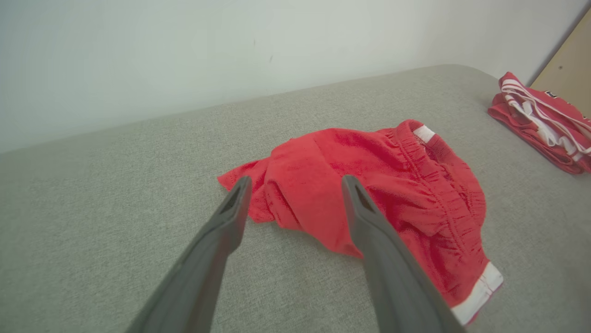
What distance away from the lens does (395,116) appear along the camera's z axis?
33.8cm

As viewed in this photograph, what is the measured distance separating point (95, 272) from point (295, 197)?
176 mm

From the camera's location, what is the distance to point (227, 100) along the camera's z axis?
1.696ft

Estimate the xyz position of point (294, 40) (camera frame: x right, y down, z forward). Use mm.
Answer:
(-3, -294, 483)

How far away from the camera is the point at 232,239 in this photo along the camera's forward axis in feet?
0.274

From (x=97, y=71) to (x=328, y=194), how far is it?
0.482 meters

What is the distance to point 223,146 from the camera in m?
0.279

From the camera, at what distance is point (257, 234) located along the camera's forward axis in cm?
20.4

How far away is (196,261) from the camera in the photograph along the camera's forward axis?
0.219ft

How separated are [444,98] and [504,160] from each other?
15.3cm

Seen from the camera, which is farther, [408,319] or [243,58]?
[243,58]

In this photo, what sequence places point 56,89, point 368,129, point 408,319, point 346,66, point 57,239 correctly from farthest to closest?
1. point 346,66
2. point 56,89
3. point 368,129
4. point 57,239
5. point 408,319

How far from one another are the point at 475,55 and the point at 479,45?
33 millimetres

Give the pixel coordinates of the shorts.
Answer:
(369, 184)

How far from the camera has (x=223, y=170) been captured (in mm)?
250

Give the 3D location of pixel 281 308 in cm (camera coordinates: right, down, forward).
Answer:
(-1.1, 10.2, 17.0)

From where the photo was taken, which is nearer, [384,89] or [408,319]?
[408,319]

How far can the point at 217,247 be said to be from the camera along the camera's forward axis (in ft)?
0.239
